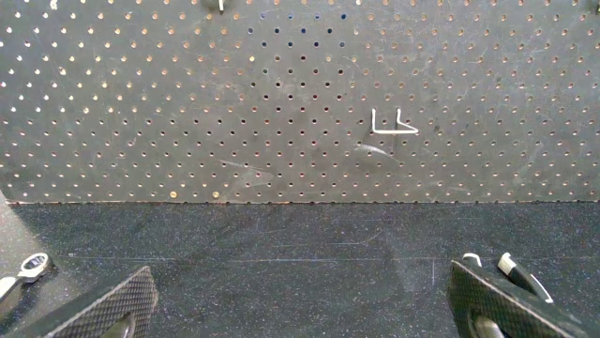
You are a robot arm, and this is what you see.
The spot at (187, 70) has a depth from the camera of 12.1 in.
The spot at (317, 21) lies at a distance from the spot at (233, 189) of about 8.1 in.
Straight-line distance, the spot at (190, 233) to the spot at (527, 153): 15.6 in.
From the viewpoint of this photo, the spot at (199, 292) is 10.4 in away.
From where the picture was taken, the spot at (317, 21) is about 11.5 in away.
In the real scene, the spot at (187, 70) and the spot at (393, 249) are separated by 10.9 in, point to point.
